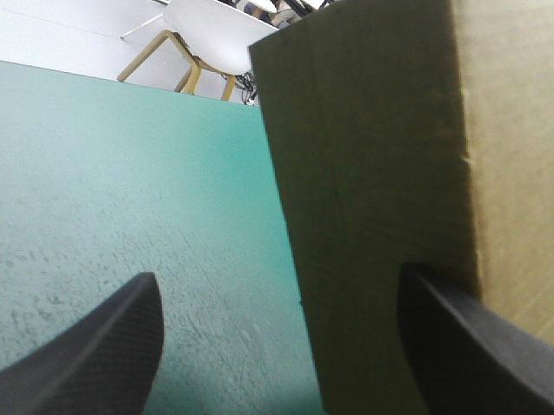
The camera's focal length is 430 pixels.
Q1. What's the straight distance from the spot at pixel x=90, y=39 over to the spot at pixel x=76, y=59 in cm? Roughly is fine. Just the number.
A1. 28

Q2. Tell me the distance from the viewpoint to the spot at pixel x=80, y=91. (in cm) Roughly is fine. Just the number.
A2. 59

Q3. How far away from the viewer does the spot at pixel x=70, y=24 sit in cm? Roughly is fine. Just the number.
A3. 208

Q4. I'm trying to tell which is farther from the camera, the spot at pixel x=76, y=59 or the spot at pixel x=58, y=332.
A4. spot at pixel x=76, y=59

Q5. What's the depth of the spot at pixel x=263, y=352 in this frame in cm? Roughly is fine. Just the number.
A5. 47

